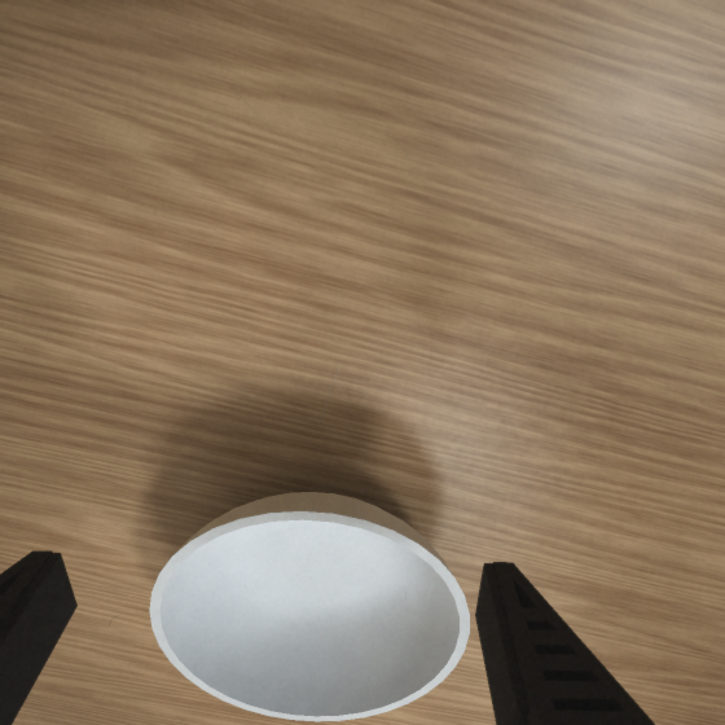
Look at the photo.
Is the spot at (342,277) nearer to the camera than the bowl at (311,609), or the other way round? The spot at (342,277)
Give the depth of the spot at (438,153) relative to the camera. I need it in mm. 127mm
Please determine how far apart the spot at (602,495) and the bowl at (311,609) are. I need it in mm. 106mm
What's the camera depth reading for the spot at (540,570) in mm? 191mm
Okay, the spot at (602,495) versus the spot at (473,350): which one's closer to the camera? The spot at (473,350)
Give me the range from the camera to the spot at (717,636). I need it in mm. 206mm
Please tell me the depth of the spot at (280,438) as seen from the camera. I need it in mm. 166mm
